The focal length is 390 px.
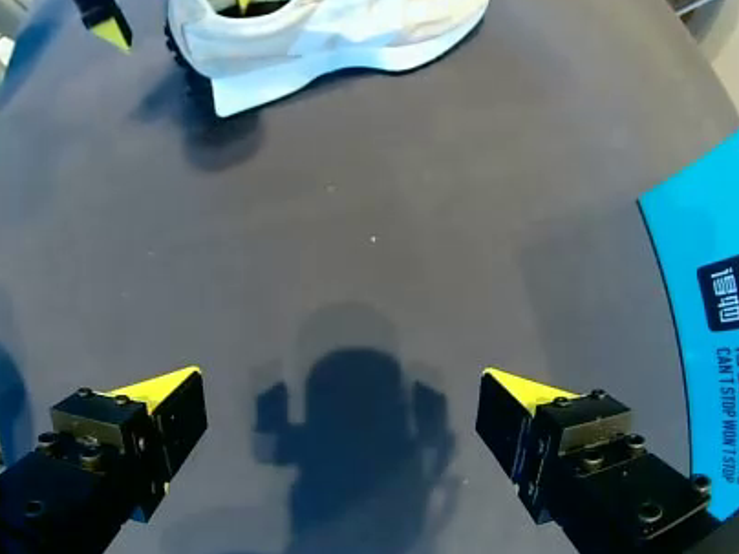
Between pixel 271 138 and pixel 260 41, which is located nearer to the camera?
pixel 260 41

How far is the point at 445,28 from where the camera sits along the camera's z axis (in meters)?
0.264

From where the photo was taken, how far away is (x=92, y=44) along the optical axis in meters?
0.285

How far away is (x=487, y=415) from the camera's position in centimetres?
10.7

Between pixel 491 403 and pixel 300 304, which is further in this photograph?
pixel 300 304

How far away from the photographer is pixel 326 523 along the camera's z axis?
0.235 metres

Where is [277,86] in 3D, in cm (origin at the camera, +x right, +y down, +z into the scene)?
(-7.1, -14.7, 26.7)

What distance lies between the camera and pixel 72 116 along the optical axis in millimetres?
271

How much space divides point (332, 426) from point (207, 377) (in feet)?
0.302

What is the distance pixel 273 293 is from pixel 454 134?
18.4 cm

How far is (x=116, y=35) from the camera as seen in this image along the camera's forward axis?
0.595 feet

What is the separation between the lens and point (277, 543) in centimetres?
22.9

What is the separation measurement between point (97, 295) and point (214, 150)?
15.1 cm

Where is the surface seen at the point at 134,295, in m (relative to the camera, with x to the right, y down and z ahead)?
(-0.176, 0.018, 0.251)

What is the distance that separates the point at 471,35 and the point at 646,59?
24.5 centimetres

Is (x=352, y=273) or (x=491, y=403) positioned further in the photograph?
(x=352, y=273)

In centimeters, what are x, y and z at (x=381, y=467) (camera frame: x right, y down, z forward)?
(1.0, 13.2, 24.4)

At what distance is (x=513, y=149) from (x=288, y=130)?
0.595 feet

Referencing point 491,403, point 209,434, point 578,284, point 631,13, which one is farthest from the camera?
point 631,13

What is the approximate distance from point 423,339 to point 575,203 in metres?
0.168

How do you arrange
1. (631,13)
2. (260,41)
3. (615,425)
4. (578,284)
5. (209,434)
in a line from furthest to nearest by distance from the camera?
(631,13) → (578,284) → (209,434) → (260,41) → (615,425)

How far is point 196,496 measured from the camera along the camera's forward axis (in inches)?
9.10

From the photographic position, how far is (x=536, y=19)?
0.314 meters
